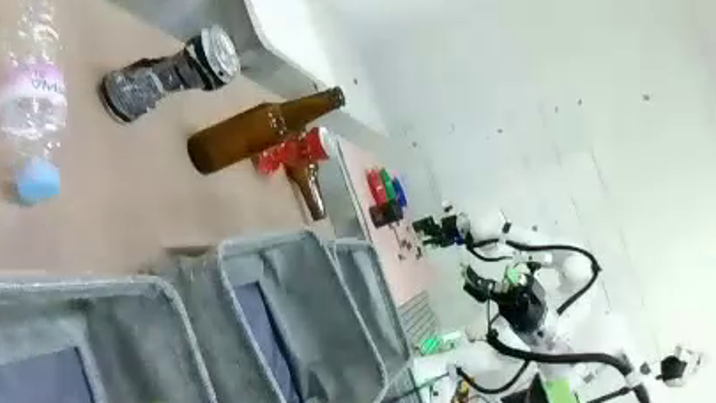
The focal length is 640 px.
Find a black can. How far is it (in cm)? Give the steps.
Pixel: (205, 66)
Edge pixels: (106, 108), (234, 47)
Apparent size = √((234 − 106)² + (108 − 47)²) = 142 px
Physical size ≈ 13.8 cm
Distance from the camera = focal length × physical size / apparent size = 640 × 13.8 / 142 = 62.2 cm
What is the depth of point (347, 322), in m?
0.78
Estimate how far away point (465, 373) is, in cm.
203.6
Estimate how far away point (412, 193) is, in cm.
368.8
